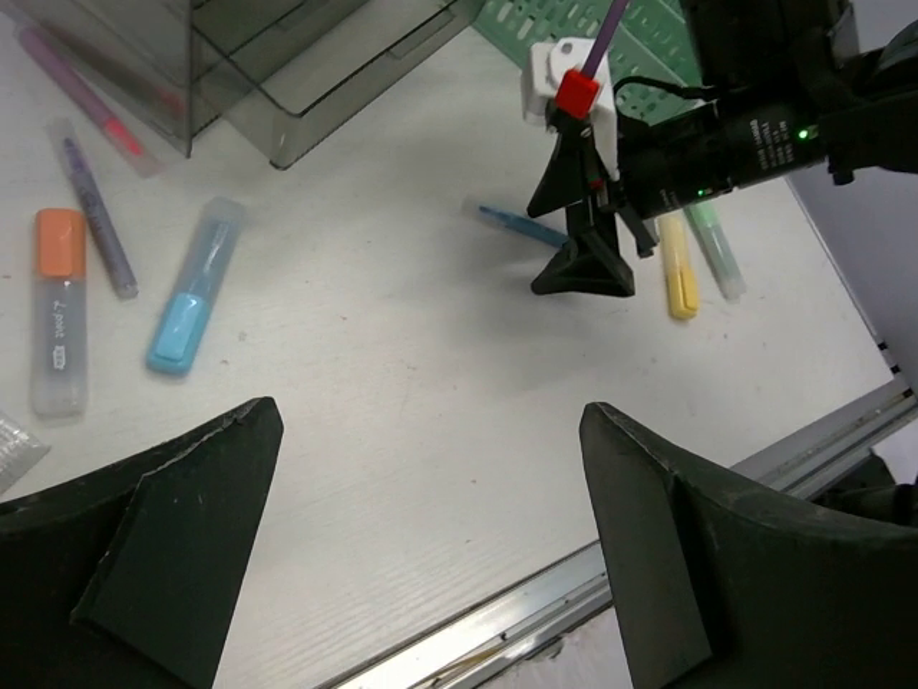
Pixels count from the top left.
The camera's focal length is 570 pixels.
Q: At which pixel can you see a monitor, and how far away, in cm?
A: There isn't a monitor in this view.
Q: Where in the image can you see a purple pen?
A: <98, 226>
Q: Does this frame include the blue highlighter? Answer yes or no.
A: Yes.
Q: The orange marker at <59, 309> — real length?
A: 11.7 centimetres.
